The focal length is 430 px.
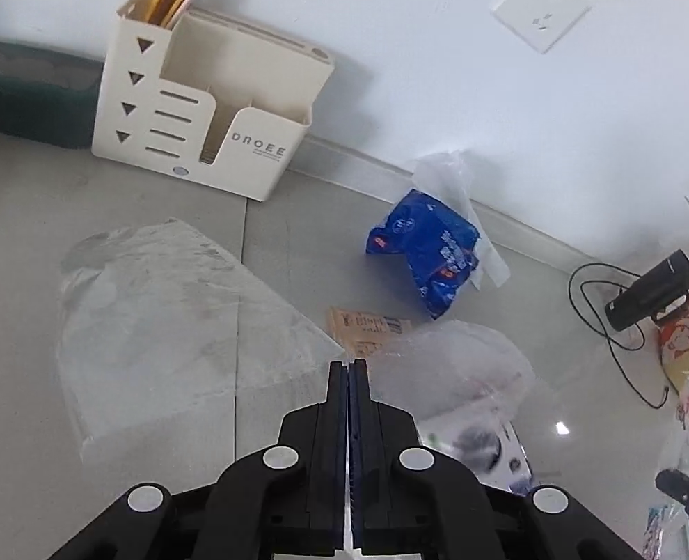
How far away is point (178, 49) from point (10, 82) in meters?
0.180

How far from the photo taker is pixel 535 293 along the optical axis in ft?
2.210

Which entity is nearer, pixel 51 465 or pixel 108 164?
pixel 51 465

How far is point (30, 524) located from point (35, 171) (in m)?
0.325

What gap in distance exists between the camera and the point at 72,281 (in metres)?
0.306

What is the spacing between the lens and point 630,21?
1.167 ft

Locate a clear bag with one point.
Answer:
(172, 321)

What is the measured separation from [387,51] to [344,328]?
30.0cm

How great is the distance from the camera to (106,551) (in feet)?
0.175

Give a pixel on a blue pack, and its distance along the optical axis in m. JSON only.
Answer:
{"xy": [430, 244], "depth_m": 0.458}

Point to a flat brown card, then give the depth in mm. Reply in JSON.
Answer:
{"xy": [367, 328], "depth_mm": 450}

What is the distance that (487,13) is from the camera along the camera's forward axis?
37.1 centimetres

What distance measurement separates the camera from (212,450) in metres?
0.305

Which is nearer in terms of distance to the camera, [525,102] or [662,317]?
[525,102]

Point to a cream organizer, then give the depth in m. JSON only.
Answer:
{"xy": [207, 119], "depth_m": 0.368}

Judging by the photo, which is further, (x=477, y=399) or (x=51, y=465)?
(x=477, y=399)

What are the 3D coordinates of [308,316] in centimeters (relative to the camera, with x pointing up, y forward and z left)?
(-3.6, 42.3, 3.5)

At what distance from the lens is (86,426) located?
263 mm

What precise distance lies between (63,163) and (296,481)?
1.410ft

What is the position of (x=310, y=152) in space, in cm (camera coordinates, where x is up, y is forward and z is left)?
(15.7, 51.1, 4.3)

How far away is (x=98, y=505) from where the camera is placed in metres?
0.237
